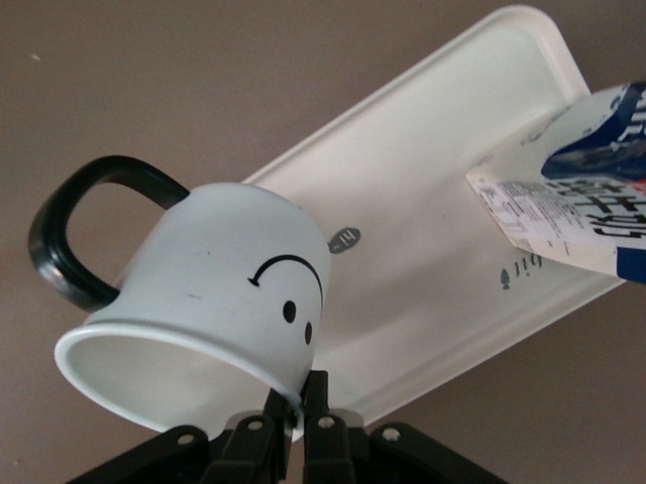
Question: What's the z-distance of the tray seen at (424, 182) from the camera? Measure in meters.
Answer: 0.297 meters

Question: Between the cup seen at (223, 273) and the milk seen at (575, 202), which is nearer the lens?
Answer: The cup

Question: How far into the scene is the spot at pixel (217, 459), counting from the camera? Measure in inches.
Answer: 3.8 inches

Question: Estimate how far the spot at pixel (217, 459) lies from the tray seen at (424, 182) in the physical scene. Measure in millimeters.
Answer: 246 millimeters

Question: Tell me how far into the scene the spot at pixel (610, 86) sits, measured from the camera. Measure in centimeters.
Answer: 28.1 centimeters

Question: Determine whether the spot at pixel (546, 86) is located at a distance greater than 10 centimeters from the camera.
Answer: Yes

